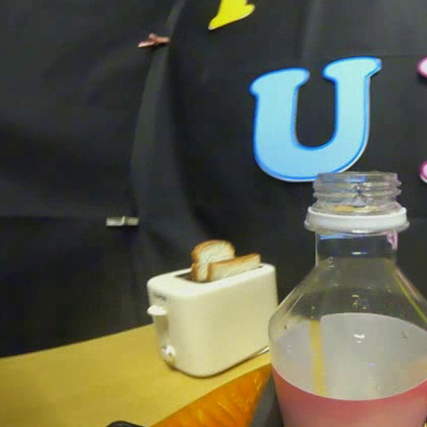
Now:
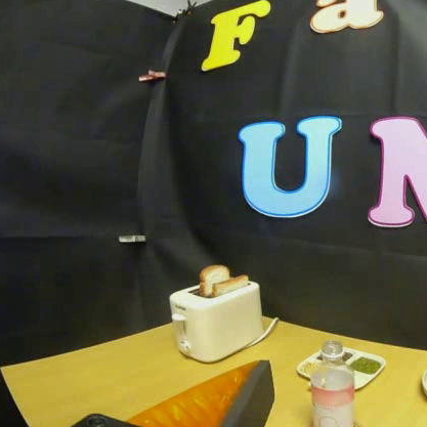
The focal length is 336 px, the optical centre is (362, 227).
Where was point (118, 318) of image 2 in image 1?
[97, 320]
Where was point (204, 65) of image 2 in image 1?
[212, 23]
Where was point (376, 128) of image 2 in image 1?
[425, 66]
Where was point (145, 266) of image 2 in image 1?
[138, 257]
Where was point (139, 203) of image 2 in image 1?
[133, 180]
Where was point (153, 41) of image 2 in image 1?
[156, 9]
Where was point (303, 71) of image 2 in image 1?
[329, 17]
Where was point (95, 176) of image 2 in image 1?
[83, 148]
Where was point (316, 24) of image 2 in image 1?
out of view
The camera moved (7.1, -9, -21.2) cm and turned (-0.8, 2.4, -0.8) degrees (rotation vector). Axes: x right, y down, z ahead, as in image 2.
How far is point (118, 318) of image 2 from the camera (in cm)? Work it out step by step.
In image 1: (97, 320)
Lens distortion: too large to triangulate
Depth: about 96.7 cm
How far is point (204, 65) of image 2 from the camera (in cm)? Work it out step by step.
In image 1: (212, 23)
Lens distortion: too large to triangulate
Depth: about 99.9 cm
